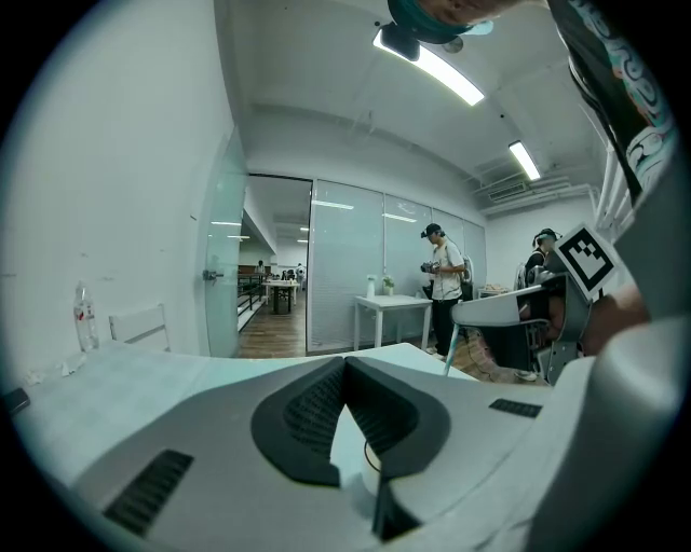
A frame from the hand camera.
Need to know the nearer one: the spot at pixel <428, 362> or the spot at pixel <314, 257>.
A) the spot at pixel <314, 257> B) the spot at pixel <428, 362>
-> B
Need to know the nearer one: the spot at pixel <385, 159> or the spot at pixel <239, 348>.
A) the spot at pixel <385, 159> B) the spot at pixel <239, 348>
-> B
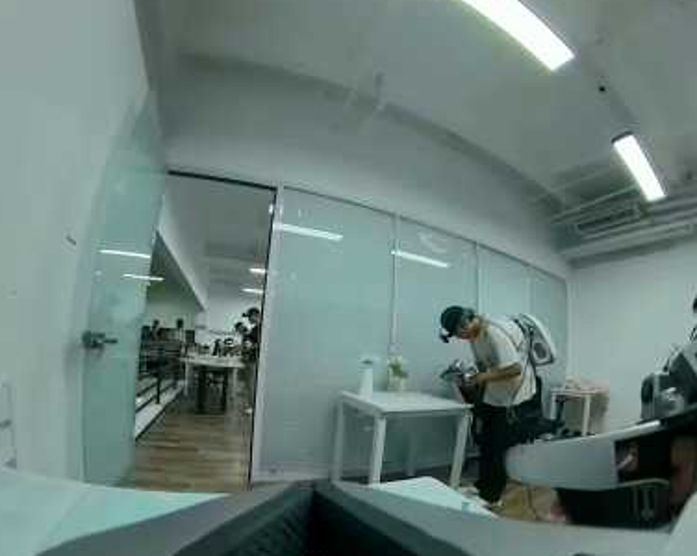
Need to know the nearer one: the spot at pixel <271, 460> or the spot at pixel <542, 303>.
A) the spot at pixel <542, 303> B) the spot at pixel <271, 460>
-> B
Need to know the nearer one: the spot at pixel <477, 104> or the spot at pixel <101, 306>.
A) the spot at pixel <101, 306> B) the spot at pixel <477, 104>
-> A
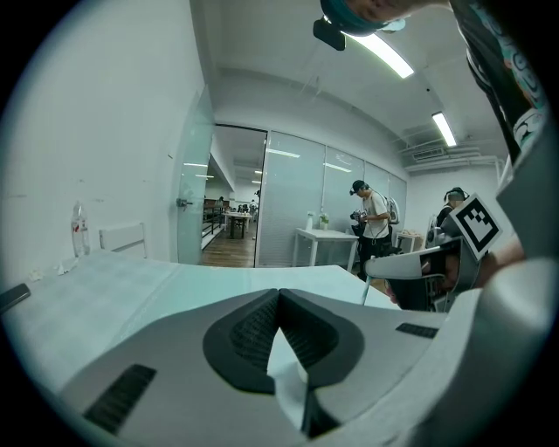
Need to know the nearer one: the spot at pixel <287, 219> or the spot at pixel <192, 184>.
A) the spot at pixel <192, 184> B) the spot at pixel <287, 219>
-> A
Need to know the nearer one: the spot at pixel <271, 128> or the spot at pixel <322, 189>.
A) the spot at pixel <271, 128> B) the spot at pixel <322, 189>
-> A
